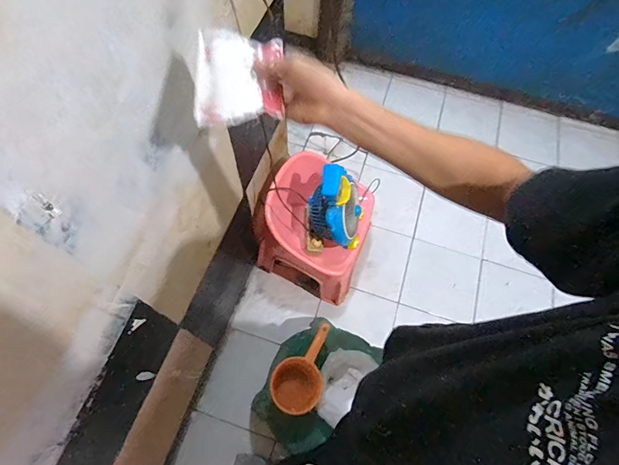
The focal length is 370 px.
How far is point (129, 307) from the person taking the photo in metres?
0.63

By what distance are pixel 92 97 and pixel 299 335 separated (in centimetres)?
94.4

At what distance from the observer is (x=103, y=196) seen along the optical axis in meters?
0.48

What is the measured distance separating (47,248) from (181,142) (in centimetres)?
27.7

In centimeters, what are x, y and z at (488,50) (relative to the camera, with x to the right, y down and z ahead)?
(86.9, -87.9, 174.7)

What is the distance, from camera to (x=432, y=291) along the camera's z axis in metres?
1.45

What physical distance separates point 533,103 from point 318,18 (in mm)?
1207

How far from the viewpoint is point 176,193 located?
658mm

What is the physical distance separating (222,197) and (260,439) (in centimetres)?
85.1

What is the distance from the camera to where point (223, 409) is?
1.26 meters

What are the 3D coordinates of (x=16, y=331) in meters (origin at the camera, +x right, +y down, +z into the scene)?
(-0.329, 0.111, 0.416)

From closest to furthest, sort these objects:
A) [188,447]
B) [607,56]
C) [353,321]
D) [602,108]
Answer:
[188,447], [353,321], [607,56], [602,108]

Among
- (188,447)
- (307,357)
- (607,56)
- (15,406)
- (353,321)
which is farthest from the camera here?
(607,56)

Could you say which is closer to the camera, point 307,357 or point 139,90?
point 139,90

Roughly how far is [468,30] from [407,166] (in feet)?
5.39

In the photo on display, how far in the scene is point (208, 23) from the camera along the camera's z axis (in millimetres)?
571

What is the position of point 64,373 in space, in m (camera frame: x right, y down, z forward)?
(-0.345, 0.198, 0.525)

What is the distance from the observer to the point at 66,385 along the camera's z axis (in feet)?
1.76

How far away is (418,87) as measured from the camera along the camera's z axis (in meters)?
1.91

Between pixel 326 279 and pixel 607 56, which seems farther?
pixel 607 56

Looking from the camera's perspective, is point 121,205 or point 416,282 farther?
point 416,282

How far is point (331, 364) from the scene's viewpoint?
106.4 cm

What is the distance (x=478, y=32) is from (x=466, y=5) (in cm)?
14.0
